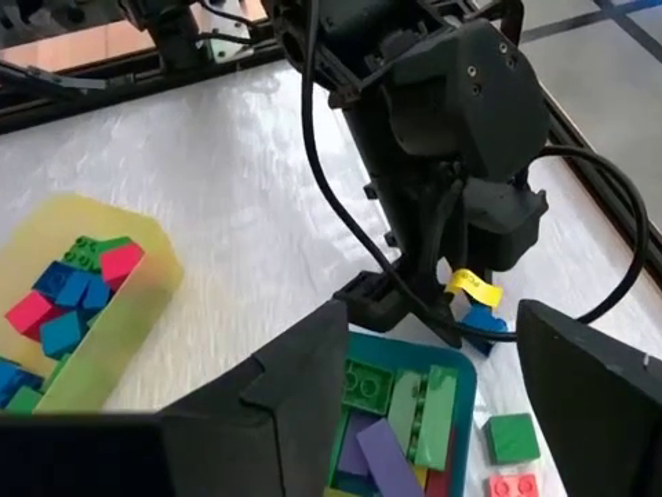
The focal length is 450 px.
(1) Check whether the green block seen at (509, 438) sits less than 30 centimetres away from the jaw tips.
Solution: Yep.
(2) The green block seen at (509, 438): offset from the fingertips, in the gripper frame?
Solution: Right by 7.7 centimetres; down by 17.7 centimetres; forward by 15.1 centimetres.
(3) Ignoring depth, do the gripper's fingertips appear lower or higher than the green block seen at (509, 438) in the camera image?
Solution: Higher.
